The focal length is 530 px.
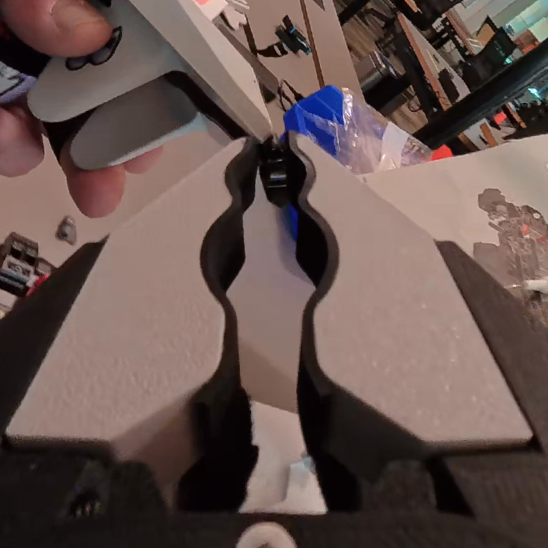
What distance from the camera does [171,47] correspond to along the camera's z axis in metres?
0.150

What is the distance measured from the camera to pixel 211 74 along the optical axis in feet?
0.478

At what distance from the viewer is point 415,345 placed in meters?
0.078

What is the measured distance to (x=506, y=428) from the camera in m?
0.069

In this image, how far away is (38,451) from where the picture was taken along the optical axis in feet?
0.218

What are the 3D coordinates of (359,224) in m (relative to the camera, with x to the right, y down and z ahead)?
(0.016, -0.010, 0.098)

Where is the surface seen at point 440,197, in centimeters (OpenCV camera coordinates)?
(11.6, -5.8, 36.5)

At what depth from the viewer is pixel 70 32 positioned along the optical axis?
0.151 meters

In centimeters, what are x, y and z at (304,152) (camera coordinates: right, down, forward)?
(0.7, -2.9, 11.8)

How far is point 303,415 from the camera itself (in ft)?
1.302

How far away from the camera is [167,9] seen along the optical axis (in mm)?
147

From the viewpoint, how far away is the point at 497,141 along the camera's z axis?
87.56 inches
